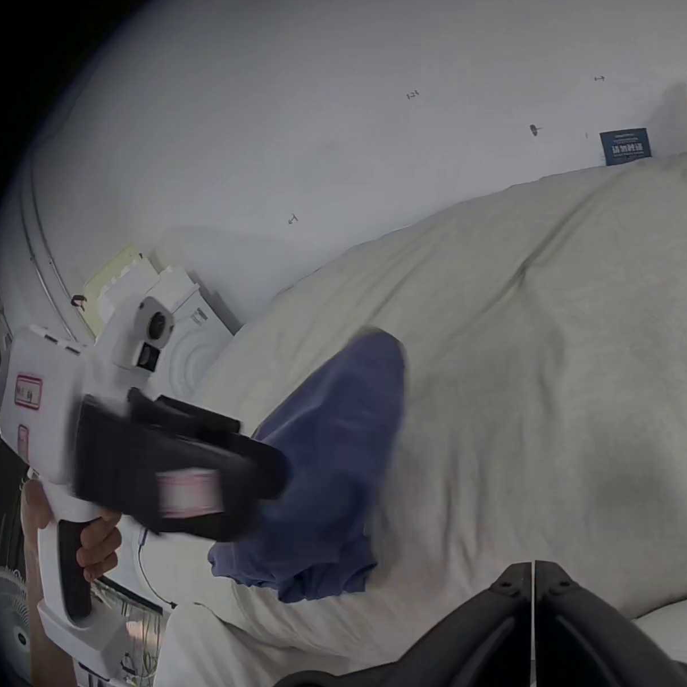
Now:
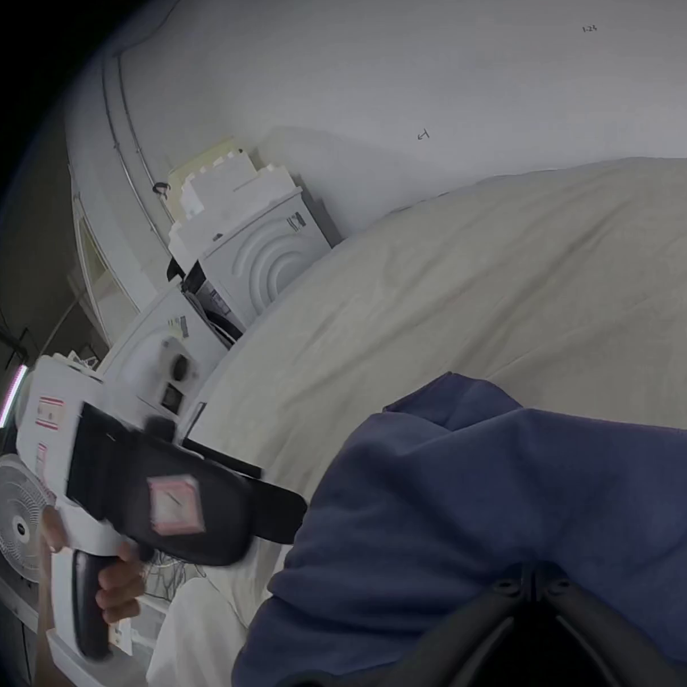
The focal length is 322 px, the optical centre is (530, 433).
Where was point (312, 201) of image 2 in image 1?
[210, 295]
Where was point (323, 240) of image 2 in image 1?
[225, 329]
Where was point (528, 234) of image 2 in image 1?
[360, 303]
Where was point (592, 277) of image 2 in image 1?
[385, 325]
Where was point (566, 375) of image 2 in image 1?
hidden
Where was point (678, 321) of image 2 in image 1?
[419, 337]
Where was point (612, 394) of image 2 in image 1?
hidden
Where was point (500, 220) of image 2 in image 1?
[348, 294]
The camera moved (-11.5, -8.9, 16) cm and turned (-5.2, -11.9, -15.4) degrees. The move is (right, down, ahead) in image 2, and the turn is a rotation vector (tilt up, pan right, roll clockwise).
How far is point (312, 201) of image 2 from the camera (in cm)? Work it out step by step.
Match in image 1: (210, 295)
Lens distortion: too large to triangulate
Depth by eye ≈ 101.7 cm
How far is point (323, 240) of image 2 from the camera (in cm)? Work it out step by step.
Match in image 1: (225, 329)
Lens distortion: too large to triangulate
Depth by eye ≈ 106.1 cm
